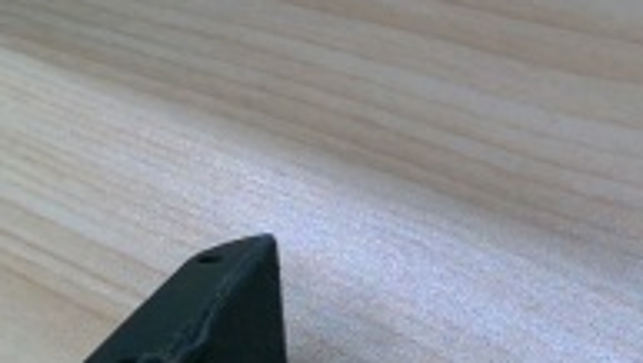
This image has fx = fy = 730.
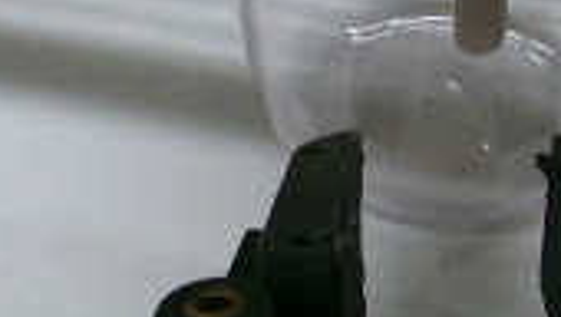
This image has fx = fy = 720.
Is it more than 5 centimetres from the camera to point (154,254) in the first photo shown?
Yes
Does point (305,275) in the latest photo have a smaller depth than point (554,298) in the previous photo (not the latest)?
Yes
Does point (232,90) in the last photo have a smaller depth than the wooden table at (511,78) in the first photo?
No
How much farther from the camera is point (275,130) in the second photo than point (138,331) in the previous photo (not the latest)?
7.5 centimetres
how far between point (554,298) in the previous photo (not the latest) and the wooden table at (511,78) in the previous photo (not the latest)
4.5 centimetres
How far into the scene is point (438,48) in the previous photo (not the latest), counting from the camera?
13.9 centimetres
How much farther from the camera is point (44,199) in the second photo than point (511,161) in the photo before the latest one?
2.5 centimetres
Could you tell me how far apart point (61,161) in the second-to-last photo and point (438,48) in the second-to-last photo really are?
7.0 centimetres
